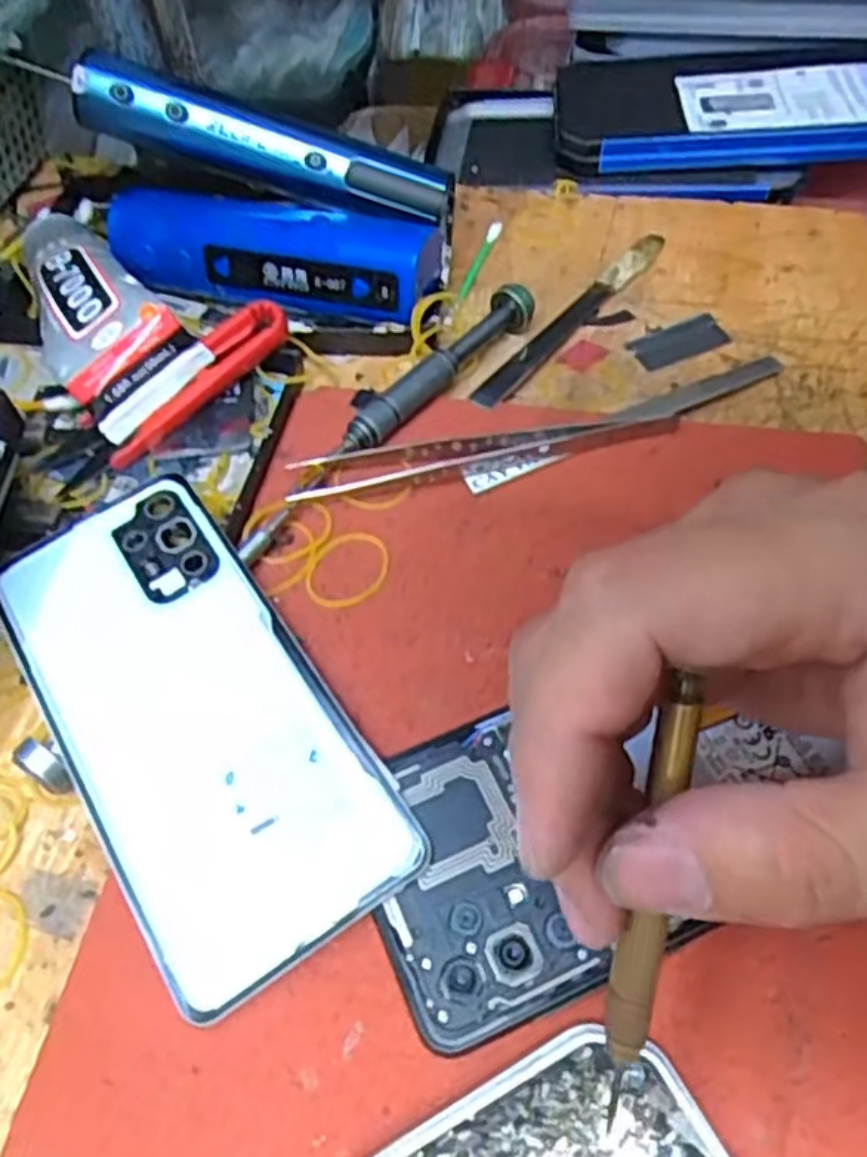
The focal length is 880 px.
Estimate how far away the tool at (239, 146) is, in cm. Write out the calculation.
Opposite edges: (70, 83), (451, 210)
True size parallel to the image plane ≈ 16.2 cm
Apparent size = √((451 − 70)² + (210 − 83)²) = 402 px
Distance = focal length × true size / apparent size = 880 × 16.2 / 402 = 35.5 cm
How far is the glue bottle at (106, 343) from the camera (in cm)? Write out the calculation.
Opposite edges: (24, 232), (180, 393)
True size parallel to the image plane ≈ 8.2 cm
Apparent size = √((180 − 24)² + (393 − 232)²) = 224 px
Distance = focal length × true size / apparent size = 880 × 8.2 / 224 = 32.2 cm
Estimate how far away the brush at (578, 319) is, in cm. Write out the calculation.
Opposite edges: (482, 404), (661, 236)
True size parallel to the image plane ≈ 9.8 cm
Apparent size = √((661 − 482)² + (404 − 236)²) = 245 px
Distance = focal length × true size / apparent size = 880 × 9.8 / 245 = 35.2 cm
